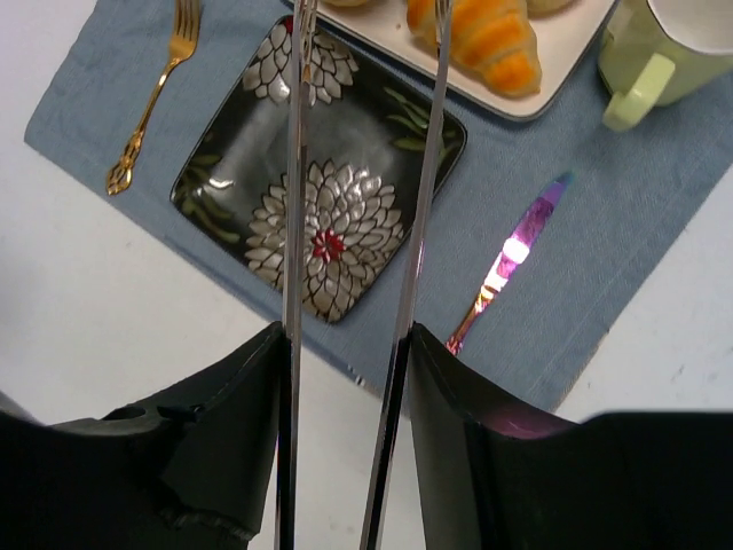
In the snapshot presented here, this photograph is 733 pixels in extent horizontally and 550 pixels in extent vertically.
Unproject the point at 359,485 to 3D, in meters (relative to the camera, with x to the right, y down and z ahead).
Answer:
(-0.007, 0.176, 0.387)

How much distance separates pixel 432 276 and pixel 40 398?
1.337 ft

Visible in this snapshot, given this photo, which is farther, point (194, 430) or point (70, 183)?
point (70, 183)

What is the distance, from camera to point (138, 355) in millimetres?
424

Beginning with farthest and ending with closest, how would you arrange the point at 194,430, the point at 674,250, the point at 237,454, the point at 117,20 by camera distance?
the point at 117,20, the point at 674,250, the point at 237,454, the point at 194,430

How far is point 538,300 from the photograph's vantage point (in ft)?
1.165

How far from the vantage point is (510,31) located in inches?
11.87

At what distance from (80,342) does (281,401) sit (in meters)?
0.395

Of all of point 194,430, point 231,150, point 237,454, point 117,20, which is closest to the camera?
point 194,430

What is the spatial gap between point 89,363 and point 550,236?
1.439ft

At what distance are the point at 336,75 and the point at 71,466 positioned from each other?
0.373m

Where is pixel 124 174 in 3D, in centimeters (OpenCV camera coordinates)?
(-22.9, -10.1, 41.9)

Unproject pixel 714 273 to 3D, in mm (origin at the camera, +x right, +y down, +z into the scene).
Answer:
(262, -6, 334)

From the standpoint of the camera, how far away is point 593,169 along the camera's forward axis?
1.136 feet

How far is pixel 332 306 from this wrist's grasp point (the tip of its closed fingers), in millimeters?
215

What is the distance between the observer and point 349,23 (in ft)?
1.171

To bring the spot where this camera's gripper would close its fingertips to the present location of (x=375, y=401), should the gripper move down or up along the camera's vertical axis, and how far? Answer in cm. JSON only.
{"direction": "down", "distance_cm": 8.6}

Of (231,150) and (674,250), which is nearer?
(674,250)

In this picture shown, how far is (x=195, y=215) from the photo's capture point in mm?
385

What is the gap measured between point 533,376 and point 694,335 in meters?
0.123

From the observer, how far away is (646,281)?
342mm

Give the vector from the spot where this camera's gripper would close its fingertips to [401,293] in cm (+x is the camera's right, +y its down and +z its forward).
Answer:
(3.5, -0.7, 22.4)

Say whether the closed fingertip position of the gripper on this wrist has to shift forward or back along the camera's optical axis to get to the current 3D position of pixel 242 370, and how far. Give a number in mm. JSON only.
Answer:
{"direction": "back", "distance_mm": 50}

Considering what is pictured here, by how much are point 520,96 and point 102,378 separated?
449 mm

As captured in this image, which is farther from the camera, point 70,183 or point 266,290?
point 70,183

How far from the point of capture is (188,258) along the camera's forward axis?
410mm

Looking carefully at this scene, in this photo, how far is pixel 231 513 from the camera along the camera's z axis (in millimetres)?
87
